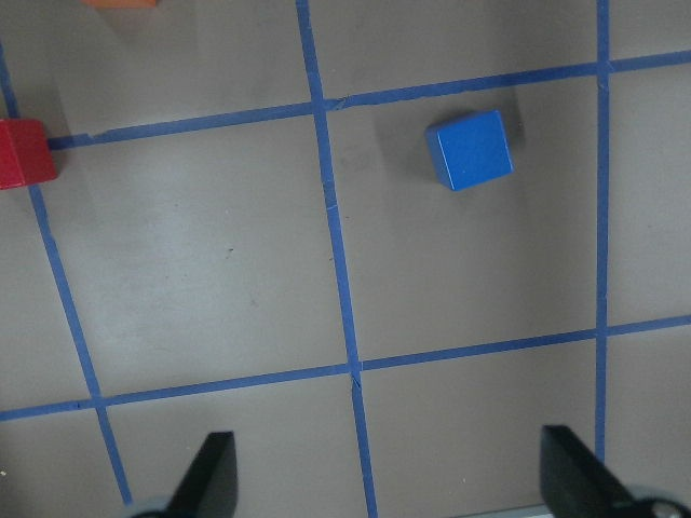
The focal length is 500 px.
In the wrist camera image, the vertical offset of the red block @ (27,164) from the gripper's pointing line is 11.0 centimetres up.
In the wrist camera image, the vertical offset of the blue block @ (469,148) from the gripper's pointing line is 12.1 centimetres up.
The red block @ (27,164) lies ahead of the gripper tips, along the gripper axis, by 23.1 centimetres.
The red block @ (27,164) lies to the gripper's left.
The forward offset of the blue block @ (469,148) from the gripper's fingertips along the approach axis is 22.9 centimetres.
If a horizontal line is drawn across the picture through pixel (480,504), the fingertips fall above it.
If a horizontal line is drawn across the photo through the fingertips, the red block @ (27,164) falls above it.
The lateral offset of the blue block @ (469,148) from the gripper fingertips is 7.9 centimetres to the right.
